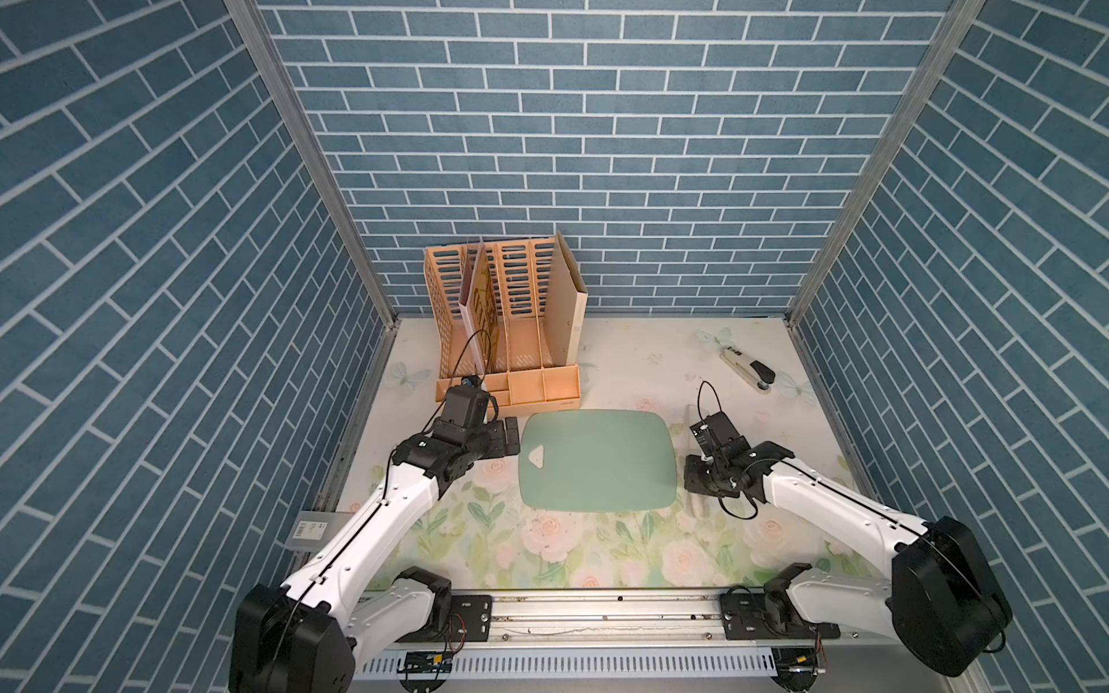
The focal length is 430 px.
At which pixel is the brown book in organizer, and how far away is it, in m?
(477, 293), 0.898 m
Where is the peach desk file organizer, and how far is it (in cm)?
(510, 318), 120.6 cm
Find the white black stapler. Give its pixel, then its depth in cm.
(760, 376), 105.3 cm
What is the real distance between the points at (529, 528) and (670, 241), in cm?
75.0
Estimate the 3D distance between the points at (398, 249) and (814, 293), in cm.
112.5
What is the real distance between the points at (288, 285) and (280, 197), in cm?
16.7
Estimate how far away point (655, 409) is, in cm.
103.5
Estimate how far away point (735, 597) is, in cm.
76.8
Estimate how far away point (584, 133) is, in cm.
87.4
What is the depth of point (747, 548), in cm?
83.5
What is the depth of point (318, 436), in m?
0.934
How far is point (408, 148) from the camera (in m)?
0.900
